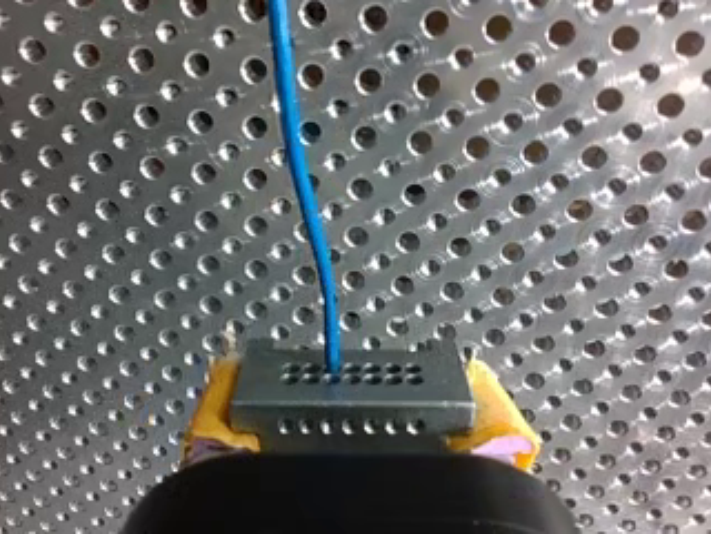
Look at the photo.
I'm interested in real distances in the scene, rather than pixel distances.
Straight-line distance, the point at x=369, y=288 to the point at x=369, y=303: 0.9 centimeters.
The point at x=378, y=406 is at a depth of 11.0 centimeters.
Looking through the camera, the point at x=696, y=65 is about 22.0 centimeters away.
The camera is separated from the point at x=369, y=303 by 27.8 centimeters.
Looking through the camera, the point at x=21, y=285 is about 29.0 centimeters away.
